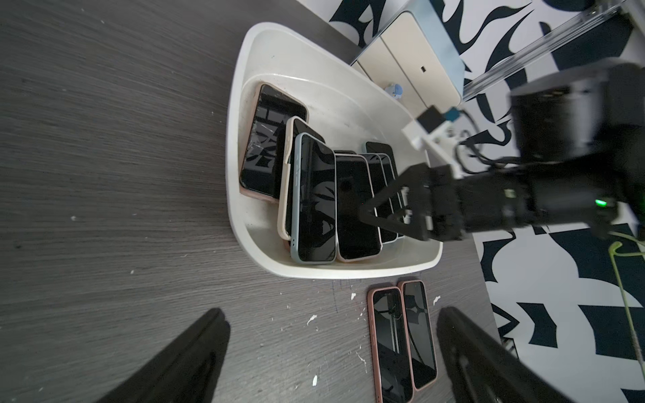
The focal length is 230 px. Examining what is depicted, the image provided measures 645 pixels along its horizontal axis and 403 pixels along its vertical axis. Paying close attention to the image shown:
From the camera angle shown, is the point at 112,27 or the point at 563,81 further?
the point at 112,27

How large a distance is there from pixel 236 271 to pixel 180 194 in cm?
9.3

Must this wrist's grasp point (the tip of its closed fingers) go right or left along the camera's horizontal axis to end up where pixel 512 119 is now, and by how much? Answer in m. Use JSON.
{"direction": "right", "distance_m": 0.156}

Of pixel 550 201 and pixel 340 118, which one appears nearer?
pixel 550 201

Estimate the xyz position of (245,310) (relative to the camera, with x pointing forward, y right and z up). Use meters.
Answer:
(0.235, -0.086, -0.114)

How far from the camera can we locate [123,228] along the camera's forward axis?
194 mm

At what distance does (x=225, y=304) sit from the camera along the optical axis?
0.226 m

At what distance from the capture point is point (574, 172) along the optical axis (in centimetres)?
17.8

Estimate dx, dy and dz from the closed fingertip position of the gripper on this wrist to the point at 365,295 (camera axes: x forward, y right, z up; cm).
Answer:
(24.7, 5.7, -9.3)

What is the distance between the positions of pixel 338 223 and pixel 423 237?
122 millimetres

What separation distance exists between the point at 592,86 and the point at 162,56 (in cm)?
38.4

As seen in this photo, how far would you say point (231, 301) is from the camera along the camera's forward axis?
0.230 metres

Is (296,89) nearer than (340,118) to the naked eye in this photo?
Yes

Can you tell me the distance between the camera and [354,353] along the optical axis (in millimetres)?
302

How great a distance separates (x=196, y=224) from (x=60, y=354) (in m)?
0.117

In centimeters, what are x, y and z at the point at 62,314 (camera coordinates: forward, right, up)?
(16.2, -19.1, -8.1)

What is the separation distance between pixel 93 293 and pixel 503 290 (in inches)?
34.14

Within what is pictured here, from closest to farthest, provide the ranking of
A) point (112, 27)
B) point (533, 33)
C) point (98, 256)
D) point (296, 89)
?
point (98, 256)
point (112, 27)
point (296, 89)
point (533, 33)

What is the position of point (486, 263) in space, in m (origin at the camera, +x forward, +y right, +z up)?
(0.695, 0.490, -0.201)

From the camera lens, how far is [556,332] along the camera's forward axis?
0.566 metres

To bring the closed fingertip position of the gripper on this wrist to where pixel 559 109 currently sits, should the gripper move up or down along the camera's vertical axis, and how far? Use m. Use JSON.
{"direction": "up", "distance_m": 0.107}

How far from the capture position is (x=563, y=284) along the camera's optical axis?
562mm

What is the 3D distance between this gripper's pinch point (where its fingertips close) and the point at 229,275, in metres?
0.176

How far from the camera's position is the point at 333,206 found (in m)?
0.293

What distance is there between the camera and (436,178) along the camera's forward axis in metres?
0.213

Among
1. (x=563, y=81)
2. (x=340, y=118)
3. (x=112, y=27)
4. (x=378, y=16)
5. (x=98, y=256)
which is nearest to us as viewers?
(x=563, y=81)

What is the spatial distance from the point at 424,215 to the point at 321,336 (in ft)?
0.635
